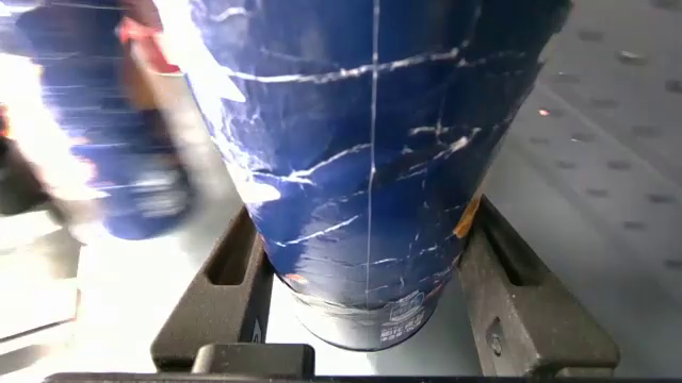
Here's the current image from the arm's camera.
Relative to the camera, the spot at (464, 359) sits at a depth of 18.6 cm.
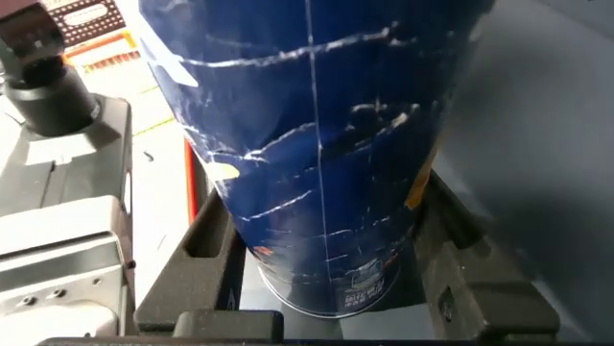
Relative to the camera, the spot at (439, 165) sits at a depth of 18.1 cm.
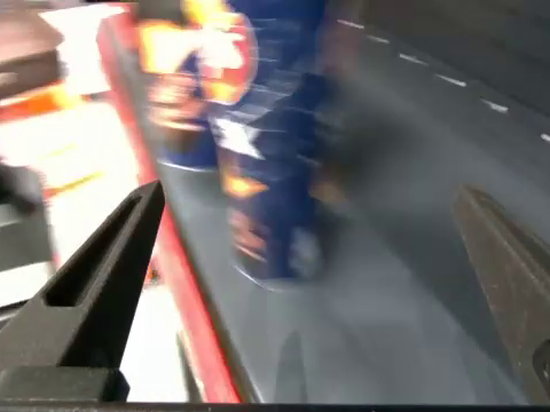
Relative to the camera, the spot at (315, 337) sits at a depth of 23.3 cm.
